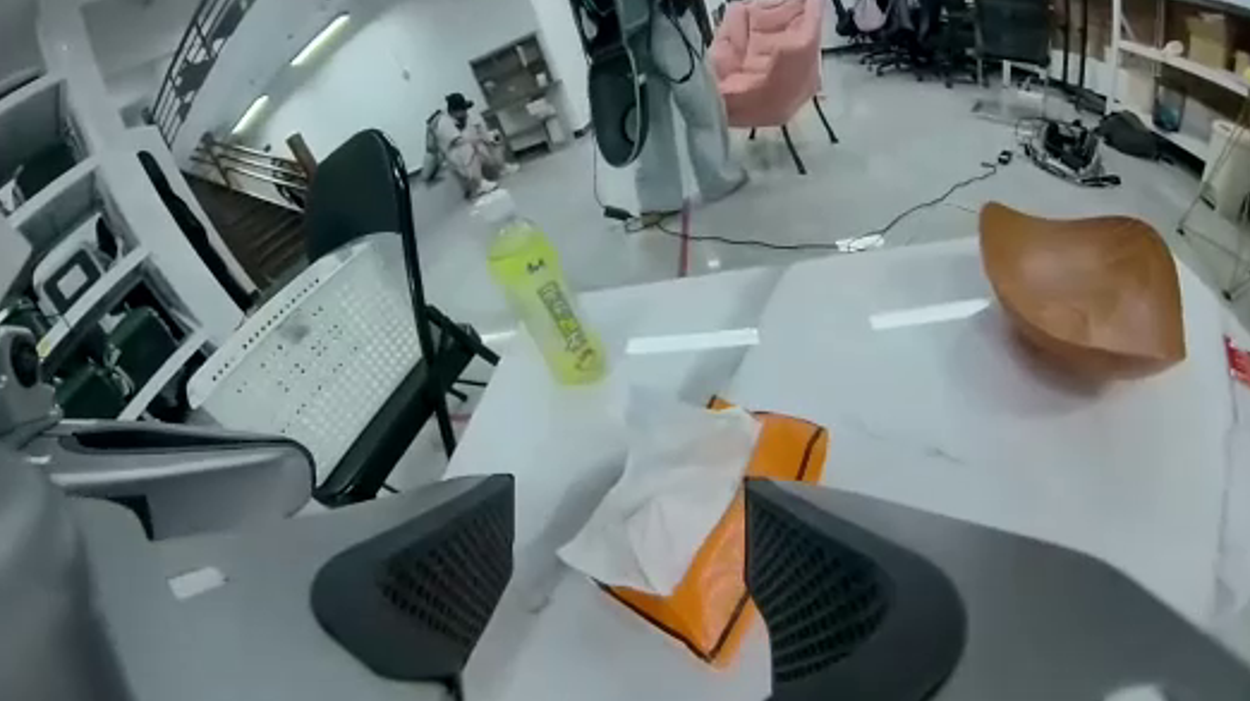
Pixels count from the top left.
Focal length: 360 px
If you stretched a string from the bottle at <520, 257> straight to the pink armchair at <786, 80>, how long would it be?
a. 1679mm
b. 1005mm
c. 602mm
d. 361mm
a.
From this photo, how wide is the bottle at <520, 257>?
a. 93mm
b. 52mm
b.
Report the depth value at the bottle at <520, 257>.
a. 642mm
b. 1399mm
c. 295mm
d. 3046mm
c.
